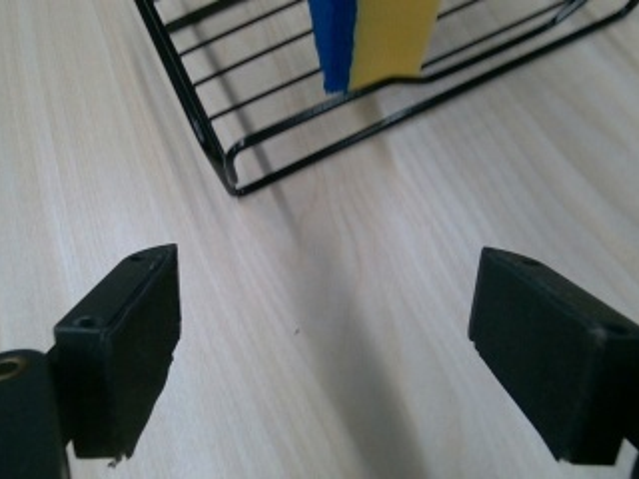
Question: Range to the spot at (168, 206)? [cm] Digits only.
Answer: 18.9

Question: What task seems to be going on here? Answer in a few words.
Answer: Possibly reaching toward a wire rack

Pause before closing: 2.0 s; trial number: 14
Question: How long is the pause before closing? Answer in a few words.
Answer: 2.0 s

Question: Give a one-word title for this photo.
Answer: Gripper

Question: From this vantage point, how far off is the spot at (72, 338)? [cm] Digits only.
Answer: 6.2

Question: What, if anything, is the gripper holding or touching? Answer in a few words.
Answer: Nothing, the jaws are empty

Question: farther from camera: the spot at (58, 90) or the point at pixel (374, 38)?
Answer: spot at (58, 90)

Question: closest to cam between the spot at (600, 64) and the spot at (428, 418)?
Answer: spot at (428, 418)

